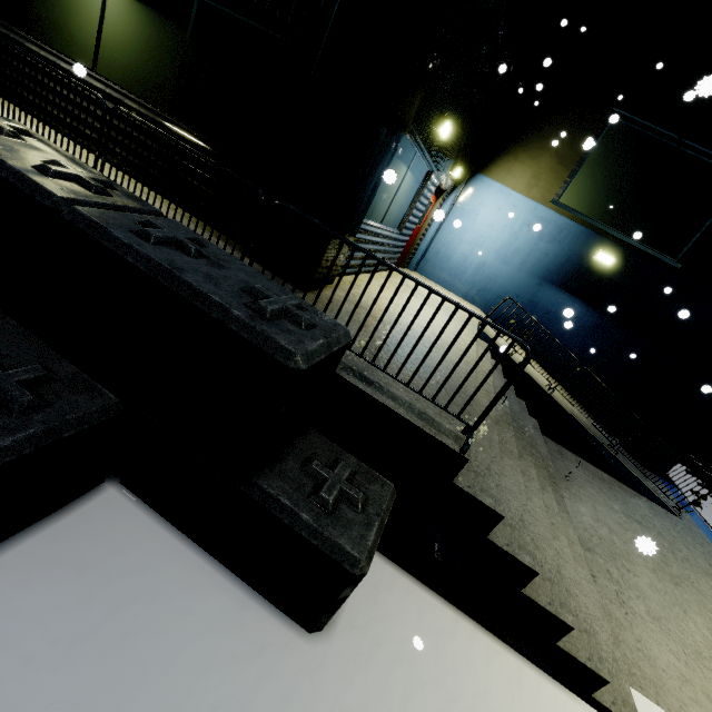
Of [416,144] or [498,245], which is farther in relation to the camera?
[498,245]

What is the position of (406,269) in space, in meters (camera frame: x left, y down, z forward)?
(-1.66, -2.83, 11.68)

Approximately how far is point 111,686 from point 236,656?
0.67m

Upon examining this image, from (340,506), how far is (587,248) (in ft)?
37.8

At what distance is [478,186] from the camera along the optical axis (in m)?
11.2

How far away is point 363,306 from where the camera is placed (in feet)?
17.5

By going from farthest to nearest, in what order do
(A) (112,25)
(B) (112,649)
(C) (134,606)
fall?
1. (A) (112,25)
2. (C) (134,606)
3. (B) (112,649)

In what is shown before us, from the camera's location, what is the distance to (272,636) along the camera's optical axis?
95.8 inches

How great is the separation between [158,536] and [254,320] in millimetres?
1817

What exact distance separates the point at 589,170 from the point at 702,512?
10.1 m

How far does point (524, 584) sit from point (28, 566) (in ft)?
11.7

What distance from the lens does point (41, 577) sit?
2.13 m

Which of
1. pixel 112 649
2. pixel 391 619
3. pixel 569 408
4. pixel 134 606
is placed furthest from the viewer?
pixel 569 408

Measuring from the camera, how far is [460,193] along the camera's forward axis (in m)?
11.4

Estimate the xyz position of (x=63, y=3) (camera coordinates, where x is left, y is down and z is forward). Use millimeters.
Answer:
(4201, -5065, 5121)

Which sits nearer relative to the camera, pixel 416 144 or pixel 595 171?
pixel 416 144

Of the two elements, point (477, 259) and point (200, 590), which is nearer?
point (200, 590)

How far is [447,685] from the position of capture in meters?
2.70

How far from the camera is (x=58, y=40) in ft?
17.4

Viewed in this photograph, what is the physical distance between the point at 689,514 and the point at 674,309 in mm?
5572

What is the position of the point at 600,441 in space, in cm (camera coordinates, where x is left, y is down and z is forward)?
(-596, 208, 869)

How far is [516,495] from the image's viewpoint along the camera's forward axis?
151 inches

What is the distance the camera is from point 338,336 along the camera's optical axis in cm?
266
